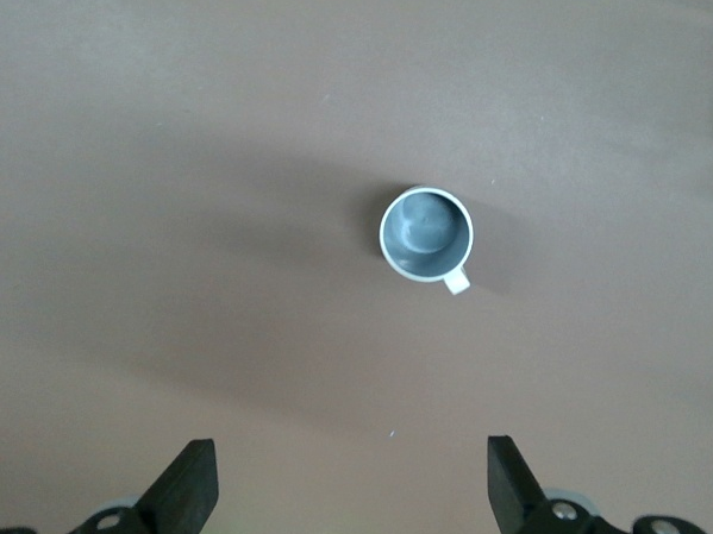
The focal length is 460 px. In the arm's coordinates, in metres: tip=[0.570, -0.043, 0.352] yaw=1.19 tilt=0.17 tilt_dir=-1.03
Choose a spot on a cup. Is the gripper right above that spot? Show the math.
Cup: pixel (426, 227)
Spot straight below the gripper: (404, 252)
Gap right in the image ~ 0.024 m
Gap up in the image ~ 0.025 m
Image right, in the arm's axes = (cos(yaw), sin(yaw)) = (cos(1.19), sin(1.19)) = (0.372, 0.928)
Image up, in the arm's axes = (-sin(yaw), cos(yaw)) = (-0.928, 0.372)
Move = gap right * image right + gap up * image up = 0.024 * (0.372, 0.928) + 0.025 * (-0.928, 0.372) = (-0.014, 0.032) m
Target = tip + move = (0.570, -0.043) + (-0.014, 0.032) = (0.556, -0.011) m
Length of the move = sqrt((-0.014)**2 + 0.032**2) = 0.035 m
Lined up (within 0.02 m)? 0.035 >= 0.02, so no
